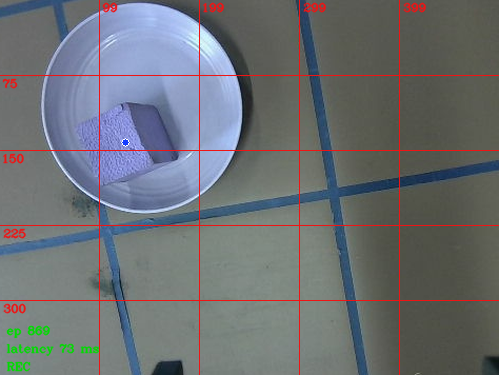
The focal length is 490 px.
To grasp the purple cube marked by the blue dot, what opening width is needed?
approximately 0.08 meters
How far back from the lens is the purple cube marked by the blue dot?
approximately 0.42 meters
